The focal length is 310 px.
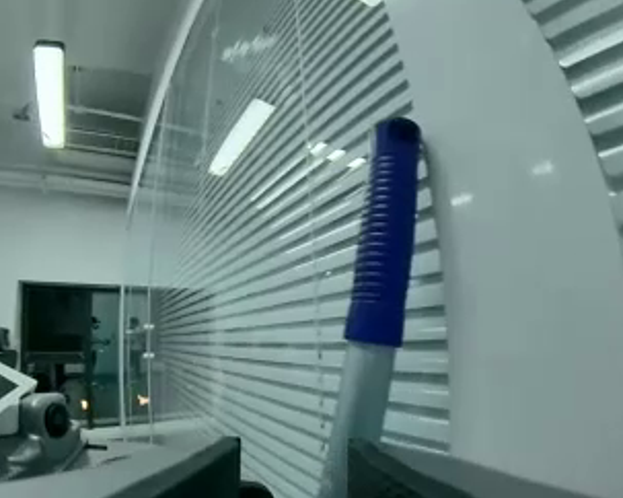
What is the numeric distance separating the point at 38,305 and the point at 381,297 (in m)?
4.06

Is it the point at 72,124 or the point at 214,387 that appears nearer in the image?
the point at 214,387

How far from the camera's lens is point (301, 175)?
0.34 meters

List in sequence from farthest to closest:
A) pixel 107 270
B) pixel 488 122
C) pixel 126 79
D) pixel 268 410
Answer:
1. pixel 107 270
2. pixel 126 79
3. pixel 268 410
4. pixel 488 122

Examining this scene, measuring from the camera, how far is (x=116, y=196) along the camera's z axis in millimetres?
3305

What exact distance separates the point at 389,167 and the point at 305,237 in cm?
16.8

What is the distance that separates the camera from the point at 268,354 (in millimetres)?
347

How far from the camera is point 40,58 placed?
4.621 ft

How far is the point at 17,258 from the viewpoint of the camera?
255.0 centimetres

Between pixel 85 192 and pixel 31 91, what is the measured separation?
124.4 centimetres

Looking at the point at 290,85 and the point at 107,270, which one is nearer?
the point at 290,85

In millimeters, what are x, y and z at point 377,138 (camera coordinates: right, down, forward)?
(37, -62, 172)

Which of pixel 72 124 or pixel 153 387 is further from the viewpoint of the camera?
pixel 72 124

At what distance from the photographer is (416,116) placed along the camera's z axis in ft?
0.68

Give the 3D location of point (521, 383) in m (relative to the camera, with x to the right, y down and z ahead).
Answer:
(0.103, 0.062, 0.127)

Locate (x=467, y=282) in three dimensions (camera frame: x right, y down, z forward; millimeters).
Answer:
(86, 17, 162)

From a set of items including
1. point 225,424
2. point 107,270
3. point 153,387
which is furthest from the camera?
point 107,270

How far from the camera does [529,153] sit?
0.14 metres

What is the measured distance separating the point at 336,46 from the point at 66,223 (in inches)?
153.26

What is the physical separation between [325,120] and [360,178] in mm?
86

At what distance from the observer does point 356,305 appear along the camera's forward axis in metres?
0.14

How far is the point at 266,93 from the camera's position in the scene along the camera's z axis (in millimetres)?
451

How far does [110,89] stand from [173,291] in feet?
10.25
